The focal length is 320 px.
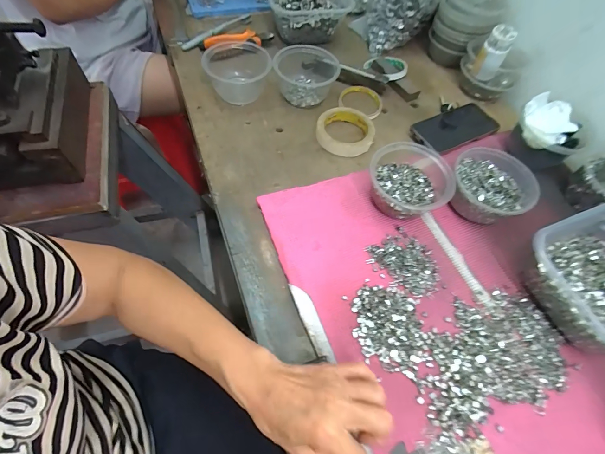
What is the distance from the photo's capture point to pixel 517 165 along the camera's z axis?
473 mm

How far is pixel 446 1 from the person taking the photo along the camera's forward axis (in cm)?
64.5

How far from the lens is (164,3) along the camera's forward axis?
0.65 metres

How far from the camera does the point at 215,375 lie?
0.987ft

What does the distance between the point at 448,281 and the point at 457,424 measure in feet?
0.54

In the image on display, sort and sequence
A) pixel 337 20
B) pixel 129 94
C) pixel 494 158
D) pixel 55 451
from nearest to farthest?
pixel 55 451, pixel 494 158, pixel 337 20, pixel 129 94

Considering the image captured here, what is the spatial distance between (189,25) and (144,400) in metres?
0.72

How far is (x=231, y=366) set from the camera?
0.30m

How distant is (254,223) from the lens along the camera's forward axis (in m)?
0.45

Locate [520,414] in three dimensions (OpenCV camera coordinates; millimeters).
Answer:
(239, 205, 346)

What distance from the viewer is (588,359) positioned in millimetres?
382

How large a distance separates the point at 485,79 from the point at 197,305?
0.65 metres

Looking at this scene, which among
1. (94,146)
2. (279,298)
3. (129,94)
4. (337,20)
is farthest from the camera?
(129,94)

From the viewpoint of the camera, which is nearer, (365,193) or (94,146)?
(365,193)

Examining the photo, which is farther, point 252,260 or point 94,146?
point 94,146

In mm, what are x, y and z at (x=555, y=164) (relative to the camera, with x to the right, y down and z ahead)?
(419, -103, 524)

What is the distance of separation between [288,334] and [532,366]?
0.949ft

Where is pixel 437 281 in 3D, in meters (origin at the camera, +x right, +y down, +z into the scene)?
(0.178, 0.071, 0.417)

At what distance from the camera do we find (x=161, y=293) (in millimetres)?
335

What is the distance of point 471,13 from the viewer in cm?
61.1

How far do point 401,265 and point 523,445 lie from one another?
0.731 feet

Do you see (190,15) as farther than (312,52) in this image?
Yes

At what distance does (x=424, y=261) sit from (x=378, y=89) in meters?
0.36
